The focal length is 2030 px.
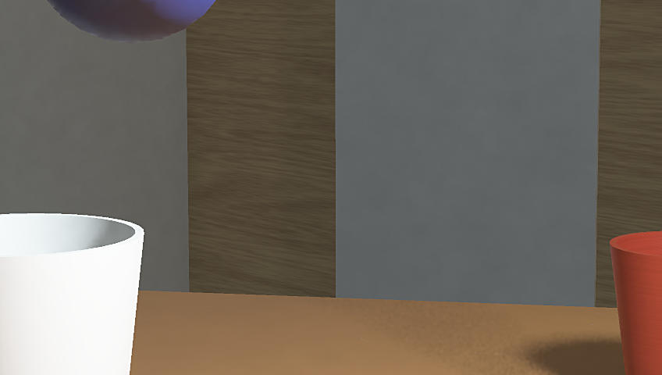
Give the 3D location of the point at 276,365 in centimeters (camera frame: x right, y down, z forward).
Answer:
(-2.7, 8.8, 100.2)

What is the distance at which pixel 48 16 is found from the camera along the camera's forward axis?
4.47m

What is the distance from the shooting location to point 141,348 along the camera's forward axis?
1.04m

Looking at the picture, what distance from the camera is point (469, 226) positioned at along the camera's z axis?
10.269 feet

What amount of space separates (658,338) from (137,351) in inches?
11.18

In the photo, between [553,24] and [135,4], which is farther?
[553,24]

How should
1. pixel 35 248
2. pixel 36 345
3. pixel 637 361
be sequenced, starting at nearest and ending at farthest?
pixel 36 345 → pixel 35 248 → pixel 637 361

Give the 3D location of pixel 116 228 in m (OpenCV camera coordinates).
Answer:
(-0.078, 0.015, 0.740)

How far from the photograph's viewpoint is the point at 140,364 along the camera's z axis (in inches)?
39.54

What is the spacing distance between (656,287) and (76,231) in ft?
0.88

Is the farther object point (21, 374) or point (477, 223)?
point (477, 223)

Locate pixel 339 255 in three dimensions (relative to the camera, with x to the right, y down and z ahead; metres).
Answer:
(0.013, 0.107, 3.175)

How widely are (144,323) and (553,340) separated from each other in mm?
220

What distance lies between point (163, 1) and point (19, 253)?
24.8 centimetres

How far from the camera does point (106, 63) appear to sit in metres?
4.60

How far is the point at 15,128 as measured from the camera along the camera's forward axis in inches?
174.63

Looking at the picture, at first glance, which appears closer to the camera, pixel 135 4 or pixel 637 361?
pixel 135 4

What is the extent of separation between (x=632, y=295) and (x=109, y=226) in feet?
0.85

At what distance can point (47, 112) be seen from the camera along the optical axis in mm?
4493

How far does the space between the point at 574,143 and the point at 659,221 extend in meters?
0.82

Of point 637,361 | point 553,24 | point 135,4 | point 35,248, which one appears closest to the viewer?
point 135,4

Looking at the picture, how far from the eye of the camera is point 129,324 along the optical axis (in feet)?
2.33

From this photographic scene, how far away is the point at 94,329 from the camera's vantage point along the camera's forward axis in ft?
2.27
